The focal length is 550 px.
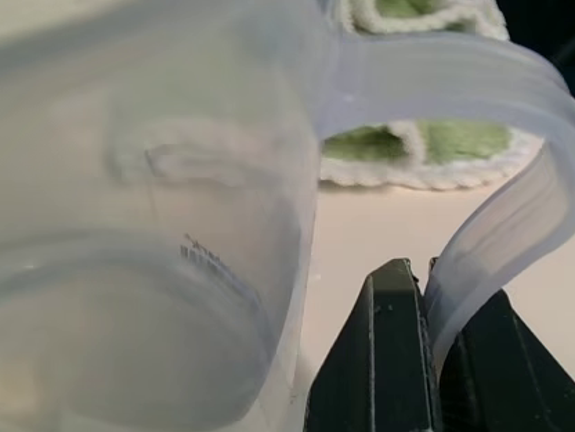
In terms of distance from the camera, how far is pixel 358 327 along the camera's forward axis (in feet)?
0.231

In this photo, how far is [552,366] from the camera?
0.207ft

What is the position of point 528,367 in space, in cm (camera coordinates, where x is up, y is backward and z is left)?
(-1.8, -6.3, -2.9)

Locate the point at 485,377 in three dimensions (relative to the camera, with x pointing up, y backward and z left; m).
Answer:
(-0.019, -0.062, -0.023)

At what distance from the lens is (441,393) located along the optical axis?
67 mm

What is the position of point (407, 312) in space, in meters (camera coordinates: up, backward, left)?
(-0.013, -0.071, -0.016)

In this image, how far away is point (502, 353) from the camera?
64 mm

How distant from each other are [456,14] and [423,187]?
0.079 meters

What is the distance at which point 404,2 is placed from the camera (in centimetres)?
22.9

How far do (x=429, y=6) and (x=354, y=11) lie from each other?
3.8 cm

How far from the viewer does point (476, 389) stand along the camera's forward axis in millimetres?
61

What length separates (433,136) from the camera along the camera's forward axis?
0.218 meters

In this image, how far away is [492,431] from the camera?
0.057 meters

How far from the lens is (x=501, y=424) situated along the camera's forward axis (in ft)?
0.189
